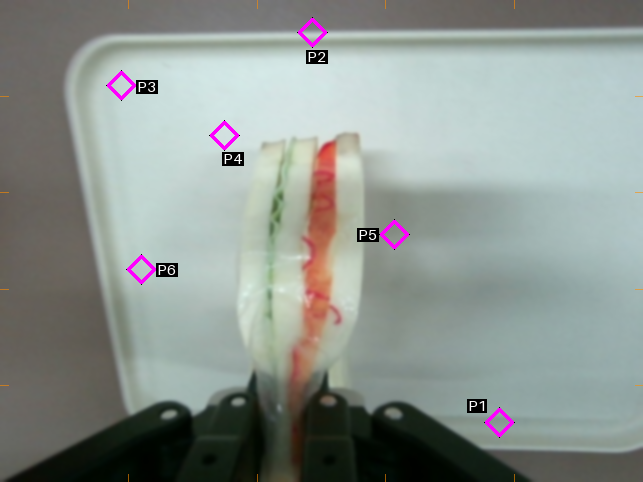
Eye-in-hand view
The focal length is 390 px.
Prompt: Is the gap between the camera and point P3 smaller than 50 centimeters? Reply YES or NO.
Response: YES

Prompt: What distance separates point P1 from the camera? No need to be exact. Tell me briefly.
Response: The distance between the lens and point P1 is 28 centimeters.

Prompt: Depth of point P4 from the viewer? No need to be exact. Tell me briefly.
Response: The depth of point P4 is 23 centimeters.

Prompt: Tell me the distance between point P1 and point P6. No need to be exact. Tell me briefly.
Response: A string stretched from point P1 to point P6 would measure 27 centimeters.

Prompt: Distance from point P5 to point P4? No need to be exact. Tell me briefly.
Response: The Euclidean distance from point P4 to point P5 measures 12 centimeters.

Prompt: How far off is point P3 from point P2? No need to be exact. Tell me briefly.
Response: The 3D distance between point P2 and point P3 comes to 11 centimeters.

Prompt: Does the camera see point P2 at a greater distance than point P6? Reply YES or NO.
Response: NO

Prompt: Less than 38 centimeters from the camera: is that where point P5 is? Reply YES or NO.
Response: YES

